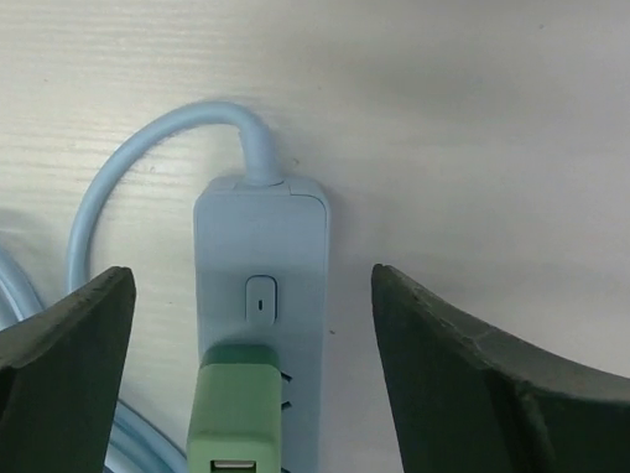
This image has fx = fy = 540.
lens-to-pixel column 230, row 242 distance - 6.6 inches
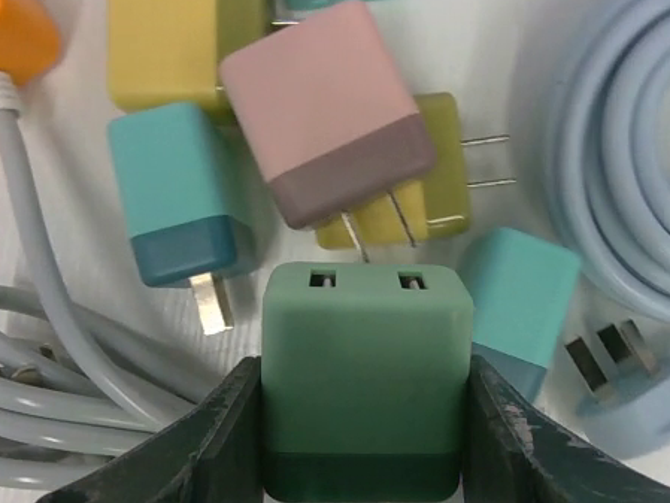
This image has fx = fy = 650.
lens-to-pixel column 434, row 32 distance - 8.2 inches
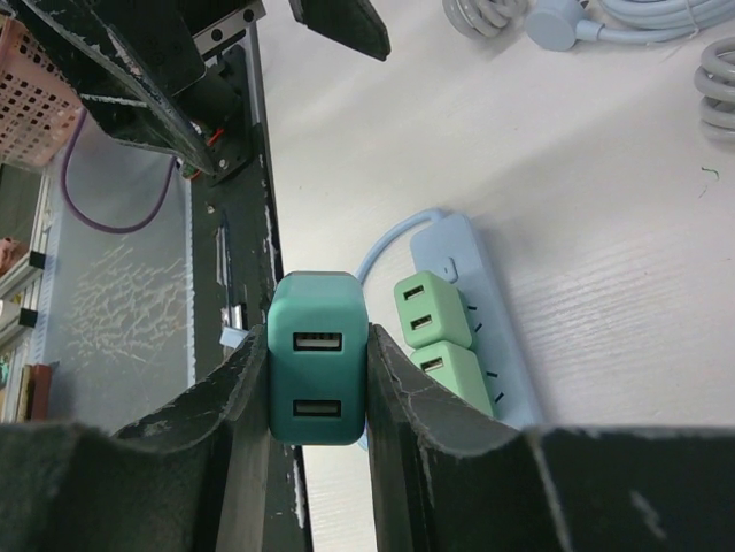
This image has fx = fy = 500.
lens-to-pixel column 407, row 127 distance - 16.5 inches
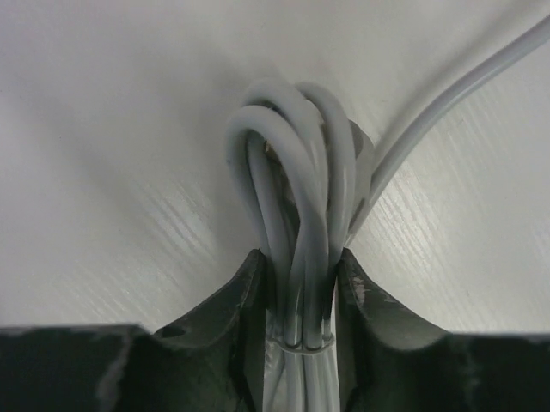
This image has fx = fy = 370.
lens-to-pixel column 538, row 62 distance - 5.6 inches
